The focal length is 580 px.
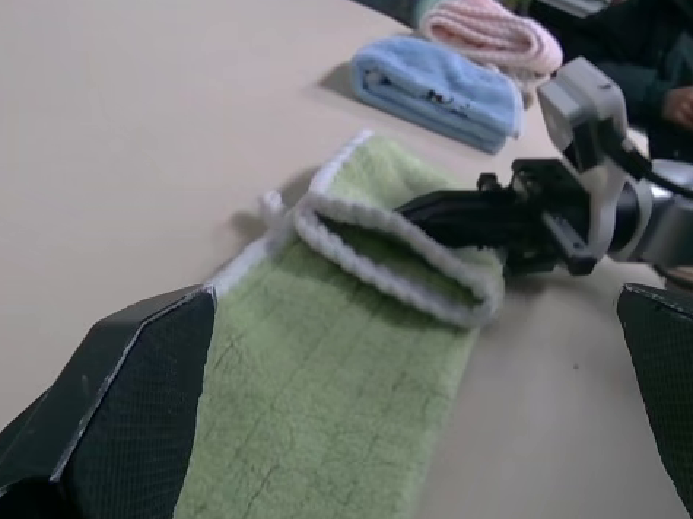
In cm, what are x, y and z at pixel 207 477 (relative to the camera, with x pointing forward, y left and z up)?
(16.9, 4.1, -6.4)

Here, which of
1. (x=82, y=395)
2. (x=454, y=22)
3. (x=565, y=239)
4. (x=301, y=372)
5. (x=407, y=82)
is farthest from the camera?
(x=454, y=22)

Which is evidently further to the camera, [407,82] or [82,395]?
[407,82]

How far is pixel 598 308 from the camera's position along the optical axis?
343mm

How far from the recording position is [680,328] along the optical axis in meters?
0.081

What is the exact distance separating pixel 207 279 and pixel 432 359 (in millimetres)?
103

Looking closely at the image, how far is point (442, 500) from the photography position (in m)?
0.195

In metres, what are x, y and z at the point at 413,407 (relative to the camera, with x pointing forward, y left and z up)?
(0.221, -0.026, -0.057)

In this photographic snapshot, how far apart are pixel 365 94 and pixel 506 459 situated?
0.370 meters

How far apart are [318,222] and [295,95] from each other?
24.1 centimetres

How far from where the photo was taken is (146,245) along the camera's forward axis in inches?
10.17

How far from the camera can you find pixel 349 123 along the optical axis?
463 millimetres

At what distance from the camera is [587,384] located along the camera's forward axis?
277mm

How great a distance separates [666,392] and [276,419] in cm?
13.4

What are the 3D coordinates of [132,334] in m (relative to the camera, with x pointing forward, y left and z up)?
(0.074, 0.027, -0.010)

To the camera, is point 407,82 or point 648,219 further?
point 407,82

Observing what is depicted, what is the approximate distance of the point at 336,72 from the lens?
1.842 feet

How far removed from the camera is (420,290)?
10.10 inches

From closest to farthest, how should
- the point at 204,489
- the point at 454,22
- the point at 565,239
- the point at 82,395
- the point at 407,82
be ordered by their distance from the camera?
the point at 82,395, the point at 204,489, the point at 565,239, the point at 407,82, the point at 454,22

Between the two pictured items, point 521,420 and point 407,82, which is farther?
point 407,82

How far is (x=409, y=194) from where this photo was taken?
342 mm

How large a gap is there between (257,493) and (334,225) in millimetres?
135

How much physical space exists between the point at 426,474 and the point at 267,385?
0.064 meters
